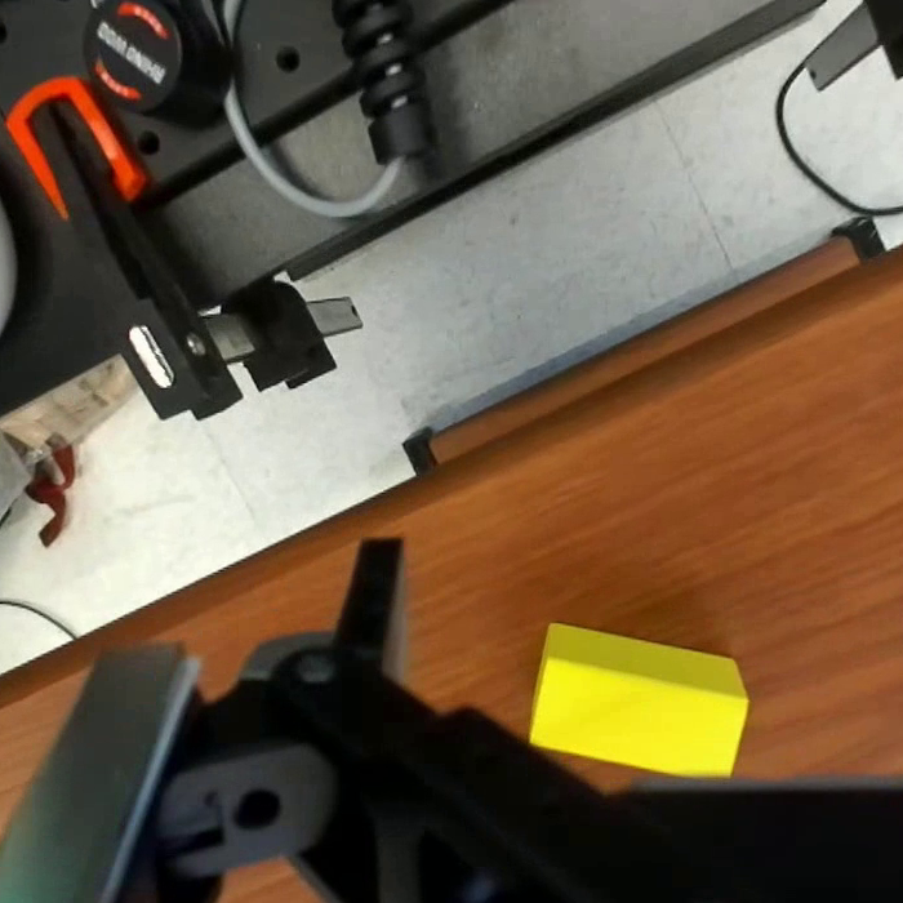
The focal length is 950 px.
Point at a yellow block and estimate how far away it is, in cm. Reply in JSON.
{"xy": [641, 704], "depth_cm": 29.7}
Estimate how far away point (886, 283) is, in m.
0.29
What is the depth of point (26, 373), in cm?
33.0
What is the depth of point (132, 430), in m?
1.15
